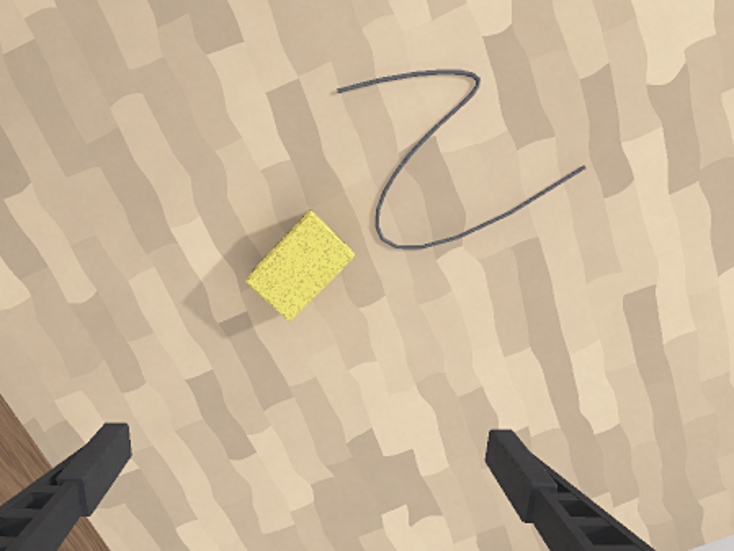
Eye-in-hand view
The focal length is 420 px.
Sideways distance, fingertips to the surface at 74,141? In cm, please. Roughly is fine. 22 centimeters to the left.
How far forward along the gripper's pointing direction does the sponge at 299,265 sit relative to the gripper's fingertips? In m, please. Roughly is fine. 0.28 meters.
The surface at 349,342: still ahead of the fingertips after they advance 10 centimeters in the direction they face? Yes.
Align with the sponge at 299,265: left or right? Left.
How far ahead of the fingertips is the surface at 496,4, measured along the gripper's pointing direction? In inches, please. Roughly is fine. 13 inches.
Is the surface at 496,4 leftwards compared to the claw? No.
